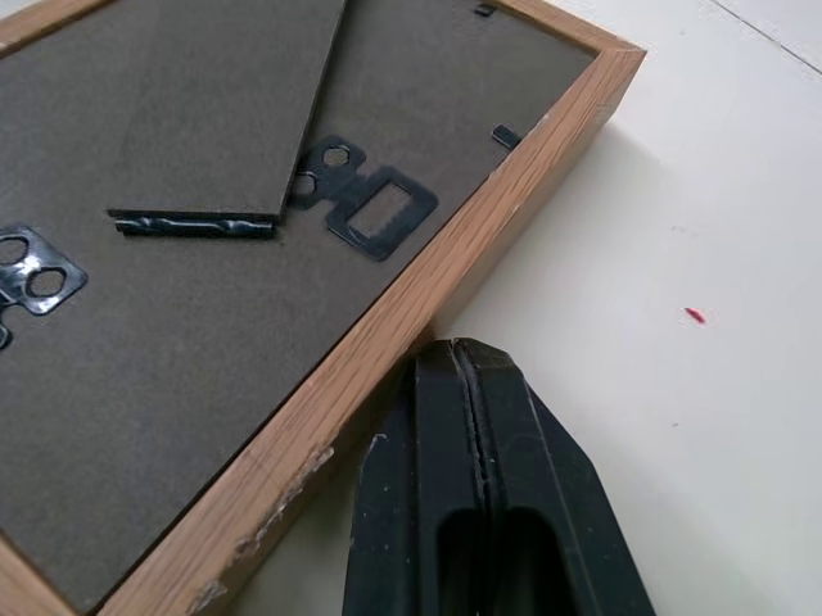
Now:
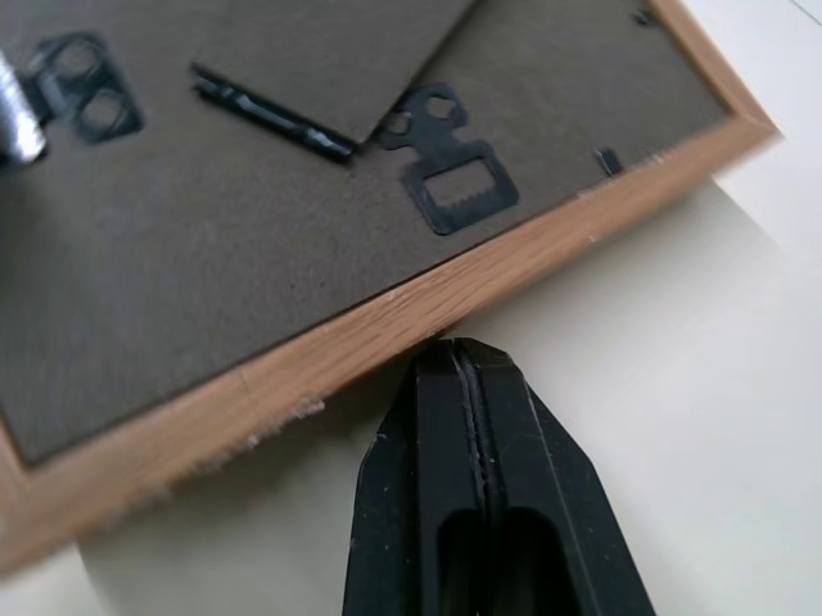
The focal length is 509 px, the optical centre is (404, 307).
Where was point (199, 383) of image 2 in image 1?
moved
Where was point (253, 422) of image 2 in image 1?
moved
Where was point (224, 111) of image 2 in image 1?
moved
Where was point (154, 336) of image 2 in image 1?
moved
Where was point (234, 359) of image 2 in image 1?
moved
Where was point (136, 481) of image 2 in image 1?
moved
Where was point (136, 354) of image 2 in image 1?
moved
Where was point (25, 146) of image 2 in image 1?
out of view
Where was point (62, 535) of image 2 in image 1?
out of view
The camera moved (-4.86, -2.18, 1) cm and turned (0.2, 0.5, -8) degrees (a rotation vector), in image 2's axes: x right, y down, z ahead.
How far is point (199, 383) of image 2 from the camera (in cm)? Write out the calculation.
Match in image 1: it moved, so can't triangulate
Estimated depth ~ 7.1 cm
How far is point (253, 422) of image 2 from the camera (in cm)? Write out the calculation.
Match in image 1: it moved, so can't triangulate
Estimated depth ~ 7.1 cm
